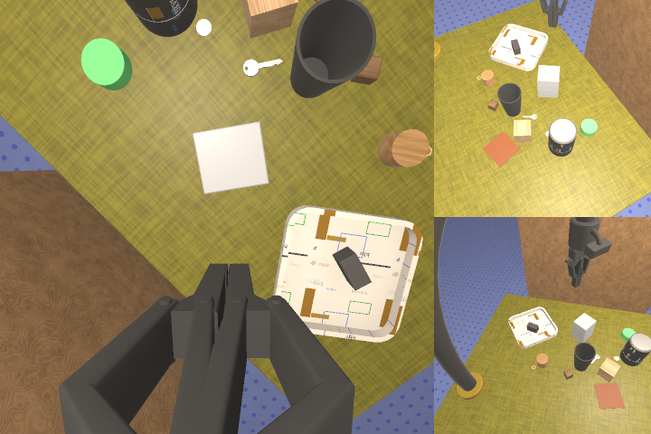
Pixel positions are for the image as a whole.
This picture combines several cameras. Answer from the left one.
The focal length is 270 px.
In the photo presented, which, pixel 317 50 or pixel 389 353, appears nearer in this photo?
pixel 317 50

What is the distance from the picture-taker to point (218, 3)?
1.059ft

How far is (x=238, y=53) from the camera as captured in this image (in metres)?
0.330

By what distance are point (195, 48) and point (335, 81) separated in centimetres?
18.7

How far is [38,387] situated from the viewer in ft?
1.659

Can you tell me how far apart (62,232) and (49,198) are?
14.2 centimetres

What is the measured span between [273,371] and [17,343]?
0.458m

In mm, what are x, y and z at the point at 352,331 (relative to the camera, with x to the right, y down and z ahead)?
(193, 162, 367)

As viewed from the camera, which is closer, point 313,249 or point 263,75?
point 263,75

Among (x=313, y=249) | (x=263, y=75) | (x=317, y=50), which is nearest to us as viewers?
(x=317, y=50)

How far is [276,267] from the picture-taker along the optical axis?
375 millimetres

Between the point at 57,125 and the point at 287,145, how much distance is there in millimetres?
295

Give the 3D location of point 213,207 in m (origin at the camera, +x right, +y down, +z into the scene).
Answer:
(-0.003, -0.013, 0.370)

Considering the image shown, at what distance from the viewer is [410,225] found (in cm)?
32.4

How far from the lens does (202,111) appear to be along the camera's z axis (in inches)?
13.70

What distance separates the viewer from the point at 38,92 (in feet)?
1.209

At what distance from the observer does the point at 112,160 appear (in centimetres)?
37.4
